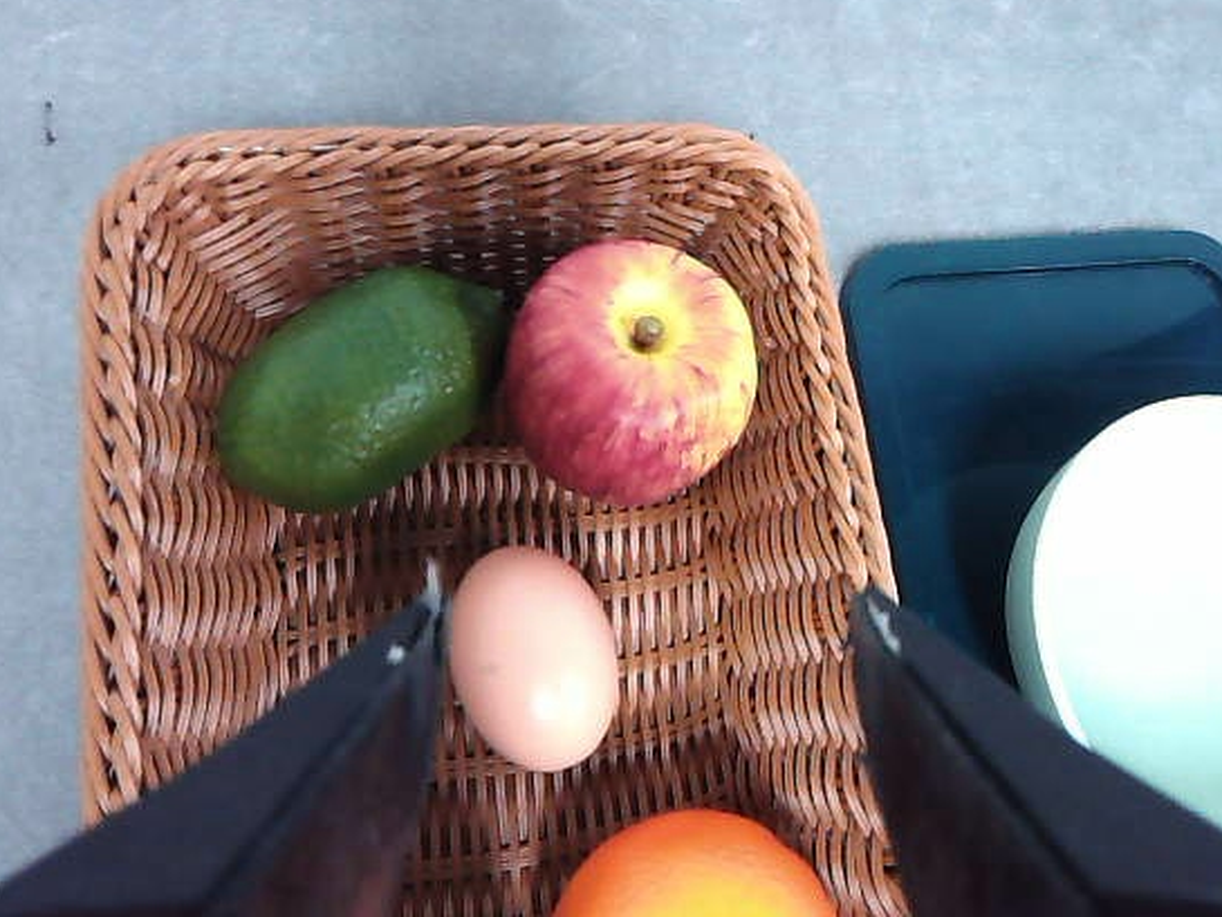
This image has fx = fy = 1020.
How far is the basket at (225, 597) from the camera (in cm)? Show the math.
True span ≈ 20.0 cm
Edge pixels: (86, 521), (880, 521)
Apparent span = 880 − 86 = 794 px
Depth = focal length × true span / apparent span = 1020 × 20.0 / 794 = 25.7 cm
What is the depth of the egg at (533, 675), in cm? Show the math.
True span ≈ 5.7 cm
Edge pixels: (533, 548), (533, 770)
Apparent span = 770 − 548 = 222 px
Depth = focal length × true span / apparent span = 1020 × 5.7 / 222 = 26.2 cm
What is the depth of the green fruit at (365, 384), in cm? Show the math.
True span ≈ 8.6 cm
Edge pixels: (229, 477), (498, 295)
Apparent span = √((498 − 229)² + (477 − 295)²) = 325 px
Depth = focal length × true span / apparent span = 1020 × 8.6 / 325 = 27.0 cm
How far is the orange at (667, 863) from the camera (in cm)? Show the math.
True span ≈ 5.6 cm
Edge pixels: (584, 863), (808, 863)
Apparent span = 808 − 584 = 224 px
Depth = focal length × true span / apparent span = 1020 × 5.6 / 224 = 25.5 cm
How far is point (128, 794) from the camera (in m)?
0.226
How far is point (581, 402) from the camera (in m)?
0.258
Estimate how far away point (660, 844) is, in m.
0.251
